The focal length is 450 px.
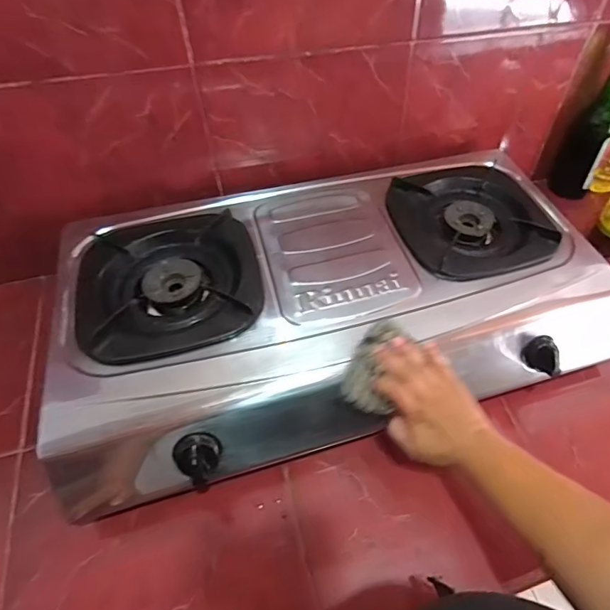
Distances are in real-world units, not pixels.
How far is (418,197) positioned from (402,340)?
277 millimetres

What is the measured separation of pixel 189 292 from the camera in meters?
0.569

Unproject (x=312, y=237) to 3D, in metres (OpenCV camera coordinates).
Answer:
(0.012, -0.095, 0.627)

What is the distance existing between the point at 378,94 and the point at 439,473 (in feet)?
1.754

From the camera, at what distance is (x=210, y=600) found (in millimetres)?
476

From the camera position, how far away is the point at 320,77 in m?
0.612

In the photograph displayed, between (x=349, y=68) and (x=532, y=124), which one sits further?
(x=532, y=124)

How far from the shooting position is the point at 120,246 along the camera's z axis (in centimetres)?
59.9

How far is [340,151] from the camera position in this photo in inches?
28.13

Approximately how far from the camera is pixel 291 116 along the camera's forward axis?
0.651 meters

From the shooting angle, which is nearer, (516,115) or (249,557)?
(249,557)

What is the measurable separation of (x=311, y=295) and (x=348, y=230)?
0.134 meters

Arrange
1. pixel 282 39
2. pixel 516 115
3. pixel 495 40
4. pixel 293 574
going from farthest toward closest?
pixel 516 115
pixel 495 40
pixel 282 39
pixel 293 574

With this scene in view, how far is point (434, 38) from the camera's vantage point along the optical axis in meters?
0.602

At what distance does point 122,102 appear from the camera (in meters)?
0.582

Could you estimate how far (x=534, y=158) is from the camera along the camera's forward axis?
2.732 ft

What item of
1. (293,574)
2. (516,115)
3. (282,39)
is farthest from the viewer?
(516,115)

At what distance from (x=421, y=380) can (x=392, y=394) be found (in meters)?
0.036

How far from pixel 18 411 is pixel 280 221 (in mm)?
428

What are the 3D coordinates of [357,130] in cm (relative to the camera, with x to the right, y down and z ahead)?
(8.4, -27.7, 69.1)

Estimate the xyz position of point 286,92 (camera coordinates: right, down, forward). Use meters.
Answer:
(-0.024, -0.298, 0.618)

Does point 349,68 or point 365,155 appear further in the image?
point 365,155

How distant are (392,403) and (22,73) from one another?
0.567 metres
